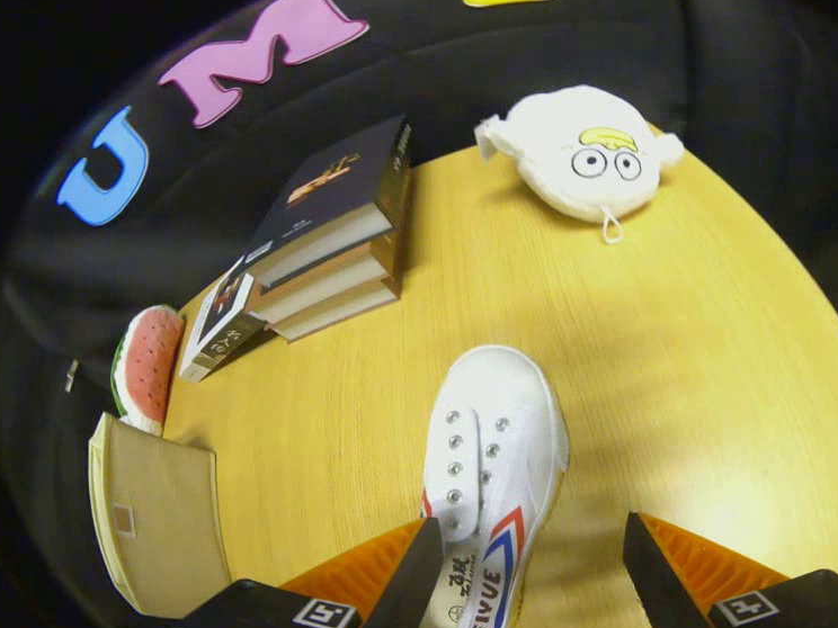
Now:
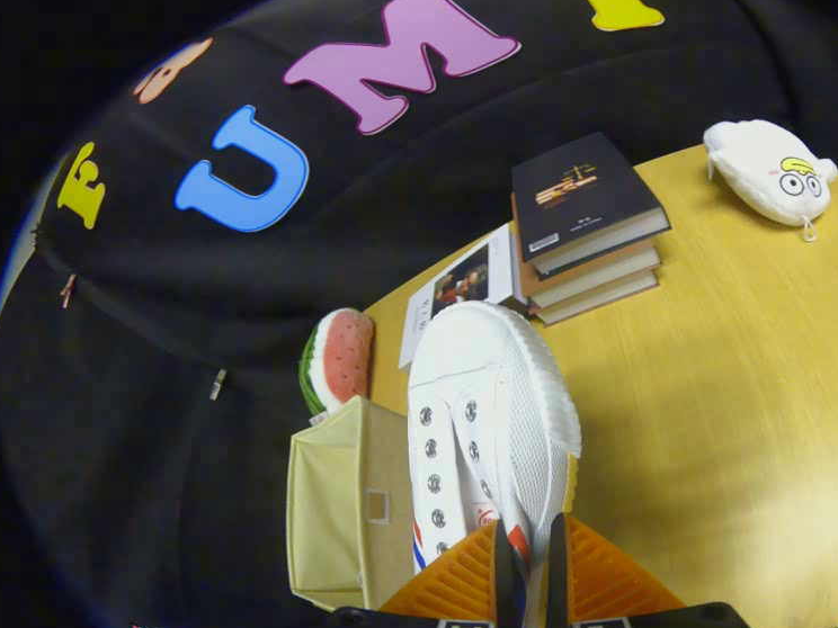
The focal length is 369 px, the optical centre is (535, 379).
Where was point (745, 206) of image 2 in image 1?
[536, 196]
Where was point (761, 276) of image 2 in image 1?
[522, 288]
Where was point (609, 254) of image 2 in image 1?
[325, 264]
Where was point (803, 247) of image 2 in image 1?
[599, 250]
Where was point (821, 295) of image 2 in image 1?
[601, 317]
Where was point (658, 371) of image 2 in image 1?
[365, 410]
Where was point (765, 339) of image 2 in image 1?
hidden
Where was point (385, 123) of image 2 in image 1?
[217, 115]
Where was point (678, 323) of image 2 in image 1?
[401, 348]
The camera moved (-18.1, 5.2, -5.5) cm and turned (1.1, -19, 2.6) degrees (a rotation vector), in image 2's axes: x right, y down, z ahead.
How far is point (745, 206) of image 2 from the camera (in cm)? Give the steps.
Match in image 1: (536, 196)
Lens distortion: too large to triangulate
Depth by eye ≈ 41.6 cm
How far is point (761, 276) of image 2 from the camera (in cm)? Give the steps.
Match in image 1: (522, 288)
Lens distortion: too large to triangulate
Depth by eye ≈ 36.7 cm
